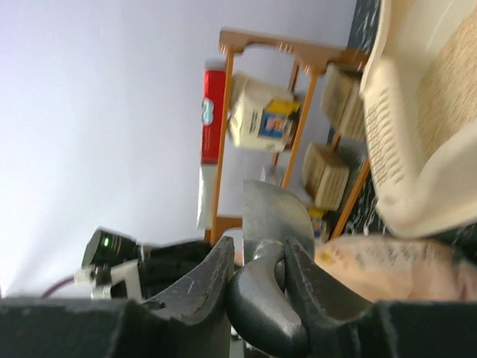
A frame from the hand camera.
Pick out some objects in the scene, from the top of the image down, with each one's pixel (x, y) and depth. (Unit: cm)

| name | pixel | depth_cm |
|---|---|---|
| wooden shelf rack | [313, 59] | 54.5 |
| red box | [214, 74] | 55.8 |
| beige box | [341, 102] | 61.7 |
| beige box | [263, 114] | 58.0 |
| beige box | [325, 176] | 68.5 |

